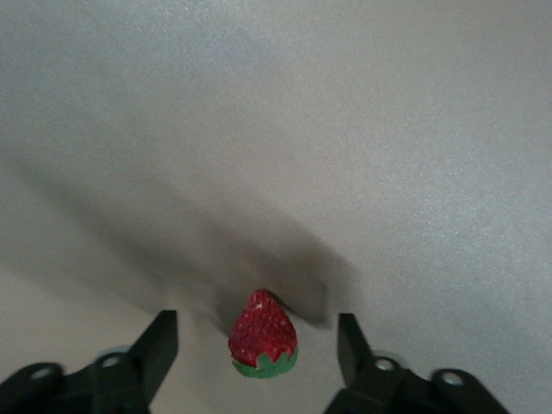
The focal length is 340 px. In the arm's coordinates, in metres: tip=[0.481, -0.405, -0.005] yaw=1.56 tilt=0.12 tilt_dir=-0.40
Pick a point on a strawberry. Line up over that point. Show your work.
Strawberry: at (263, 345)
Going straight down, the gripper lands at: (257, 337)
Offset right in the image ~ 0.006 m
Offset up in the image ~ 0.014 m, after correcting for the viewing angle (in raw pixels, the point is below the landing spot)
Image right, in the arm's axes = (cos(yaw), sin(yaw)) = (cos(1.56), sin(1.56)) = (0.011, 1.000)
Image up, in the arm's axes = (-sin(yaw), cos(yaw)) = (-1.000, 0.011)
Move = offset right * image right + offset up * image up = 0.006 * (0.011, 1.000) + 0.014 * (-1.000, 0.011) = (-0.014, 0.006) m
Target = tip + move = (0.481, -0.405) + (-0.014, 0.006) = (0.467, -0.399) m
Length of the move = sqrt((-0.014)**2 + 0.006**2) = 0.015 m
Lined up before the move (within 0.02 m)? 0.015 < 0.02, so yes
